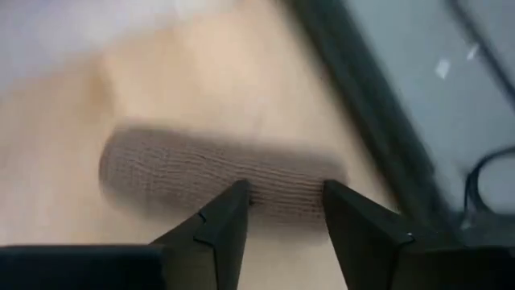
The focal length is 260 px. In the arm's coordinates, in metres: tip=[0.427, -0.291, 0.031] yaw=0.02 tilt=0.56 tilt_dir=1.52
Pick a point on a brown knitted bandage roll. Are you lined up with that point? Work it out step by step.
Brown knitted bandage roll: at (218, 172)
Where the gripper would land: (283, 191)
Error right in the image ≈ -0.028 m
Error up in the image ≈ 0.008 m
Image right, in the arm's axes = (cos(yaw), sin(yaw)) = (cos(0.02), sin(0.02)) = (1.000, 0.020)
Image up, in the arm's axes = (-sin(yaw), cos(yaw)) = (-0.020, 1.000)
Move = error right × image right + error up × image up = -0.028 × (1.000, 0.020) + 0.008 × (-0.020, 1.000) = (-0.028, 0.007) m
New position = tip + move = (0.427, -0.291) + (-0.028, 0.007) = (0.399, -0.284) m
Length of the move = √((-0.028)² + 0.007²) = 0.029 m
Lined up (within 0.02 m)? 0.029 ≥ 0.02, so no
